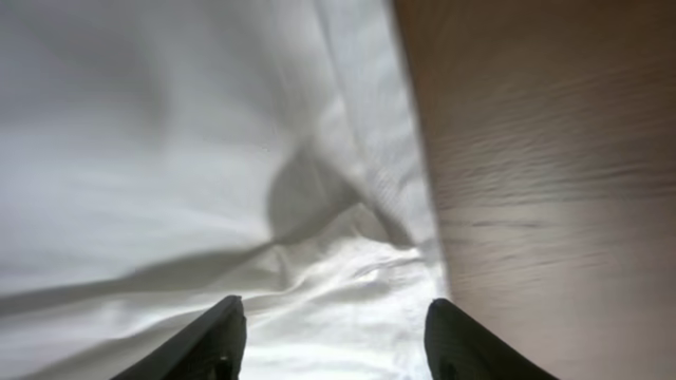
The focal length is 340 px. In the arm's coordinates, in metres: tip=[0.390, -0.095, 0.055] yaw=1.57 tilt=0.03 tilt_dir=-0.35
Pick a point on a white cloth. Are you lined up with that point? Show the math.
White cloth: pixel (212, 169)
Going straight down, the gripper lands at: (337, 203)
Error right in the image ≈ -0.053 m
Error up in the image ≈ 0.016 m
Image right, in the arm's axes = (cos(yaw), sin(yaw)) = (cos(1.57), sin(1.57)) = (0.001, 1.000)
Image up, in the arm's axes = (-sin(yaw), cos(yaw)) = (-1.000, 0.001)
Move = error right · image right + error up · image up = -0.053 · (0.001, 1.000) + 0.016 · (-1.000, 0.001) = (-0.016, -0.053) m
Goal = tip + move = (0.390, -0.095) + (-0.016, -0.053) = (0.374, -0.148) m
Length of the move = √((-0.016)² + (-0.053)²) = 0.055 m
Lined up (within 0.02 m)? 0.055 ≥ 0.02, so no
